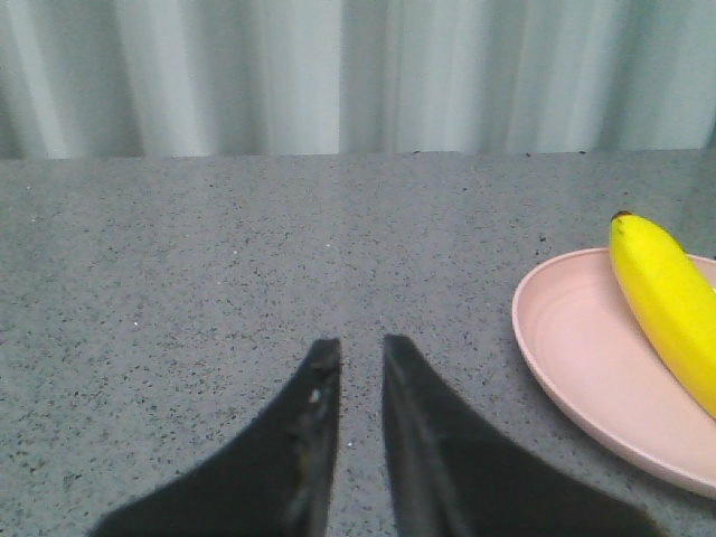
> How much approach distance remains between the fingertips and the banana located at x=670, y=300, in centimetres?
approximately 17.9 cm
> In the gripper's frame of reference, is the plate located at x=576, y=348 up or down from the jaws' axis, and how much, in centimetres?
down by 10.1 cm
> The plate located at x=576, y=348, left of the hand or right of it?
right
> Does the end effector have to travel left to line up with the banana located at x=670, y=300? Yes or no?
no
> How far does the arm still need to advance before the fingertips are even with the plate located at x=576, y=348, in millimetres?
approximately 189 mm
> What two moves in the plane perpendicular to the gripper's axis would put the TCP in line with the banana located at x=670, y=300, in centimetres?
right by 17.6 cm, down by 6.5 cm
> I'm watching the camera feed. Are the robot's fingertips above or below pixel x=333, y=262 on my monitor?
below
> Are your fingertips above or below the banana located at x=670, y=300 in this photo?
below
